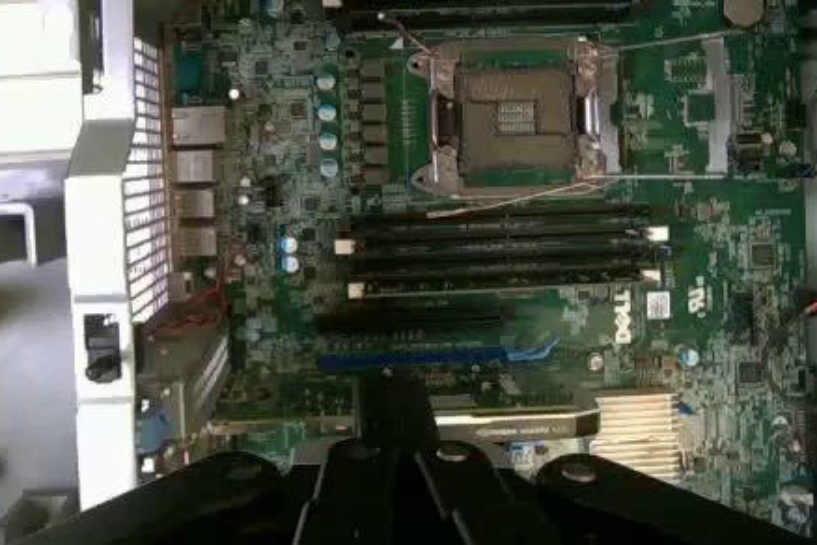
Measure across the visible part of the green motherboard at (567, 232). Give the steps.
True size ≈ 29.1 cm
Edge pixels: (217, 240), (805, 227)
Size in pixels = √((805 − 217)² + (240 − 227)²) = 588 px
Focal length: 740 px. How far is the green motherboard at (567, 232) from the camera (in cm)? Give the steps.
Distance from the camera = focal length × true size ÷ size in pixels = 740 × 29.1 ÷ 588 = 36.6 cm
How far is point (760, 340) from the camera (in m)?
0.363
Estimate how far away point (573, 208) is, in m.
0.359
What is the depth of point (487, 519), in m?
0.087
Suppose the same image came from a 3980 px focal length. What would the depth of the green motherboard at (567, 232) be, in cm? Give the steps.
Distance from the camera = focal length × true size ÷ size in pixels = 3980 × 29.1 ÷ 588 = 197.0 cm
